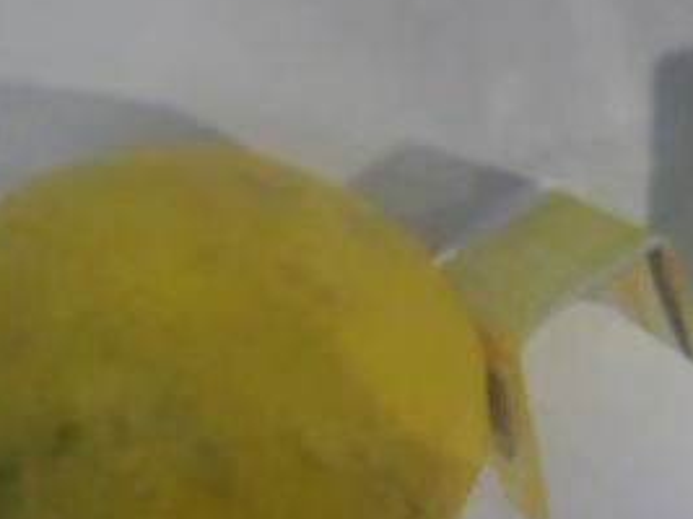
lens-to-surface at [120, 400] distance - 11.1 cm
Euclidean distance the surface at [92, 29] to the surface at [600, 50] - 6.6 cm
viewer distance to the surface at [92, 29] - 16.3 cm
